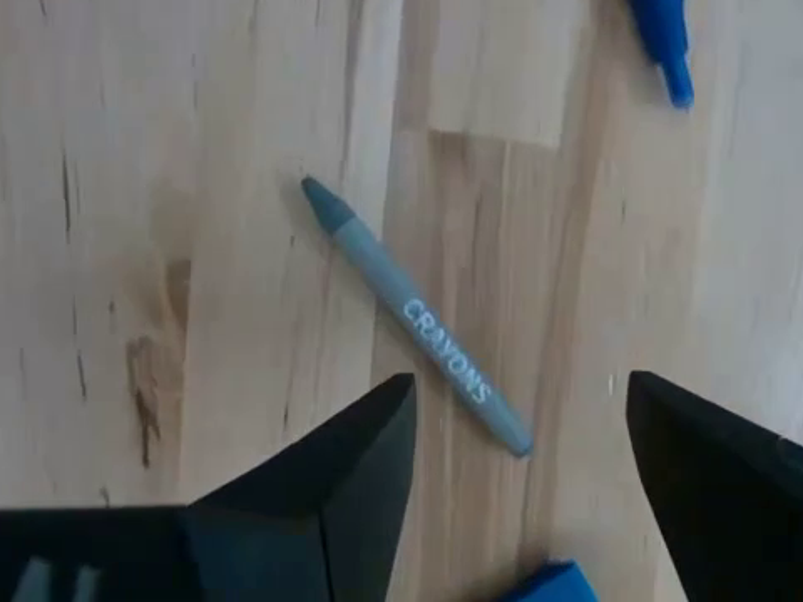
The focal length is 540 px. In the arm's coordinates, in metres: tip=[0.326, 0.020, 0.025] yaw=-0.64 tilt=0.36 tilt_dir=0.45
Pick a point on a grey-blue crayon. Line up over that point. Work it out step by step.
Grey-blue crayon: pixel (390, 283)
Going straight down, the gripper lands at: (495, 367)
Gap right in the image ≈ -0.027 m
Gap up in the image ≈ 0.022 m
Image right, in the arm's axes = (cos(yaw), sin(yaw)) = (cos(-0.64), sin(-0.64)) = (0.802, -0.597)
Image up, in the arm's axes = (-sin(yaw), cos(yaw)) = (0.597, 0.802)
Move = gap right × image right + gap up × image up = -0.027 × (0.802, -0.597) + 0.022 × (0.597, 0.802) = (-0.009, 0.034) m
Goal = tip + move = (0.326, 0.020) + (-0.009, 0.034) = (0.317, 0.054) m
Distance to move = √((-0.009)² + 0.034²) = 0.035 m
Lined up already (within 0.02 m)? 0.035 ≥ 0.02, so no
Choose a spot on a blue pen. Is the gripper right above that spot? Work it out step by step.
Blue pen: pixel (670, 52)
Going straight down, the gripper lands at: (495, 367)
Gap right in the image ≈ 0.046 m
Gap up in the image ≈ 0.083 m
Image right, in the arm's axes = (cos(yaw), sin(yaw)) = (cos(-0.64), sin(-0.64)) = (0.802, -0.597)
Image up, in the arm's axes = (-sin(yaw), cos(yaw)) = (0.597, 0.802)
Move = gap right × image right + gap up × image up = 0.046 × (0.802, -0.597) + 0.083 × (0.597, 0.802) = (0.086, 0.039) m
Goal = tip + move = (0.326, 0.020) + (0.086, 0.039) = (0.412, 0.059) m
Distance to move = √(0.086² + 0.039²) = 0.094 m
Lined up (within 0.02 m)? 0.094 ≥ 0.02, so no
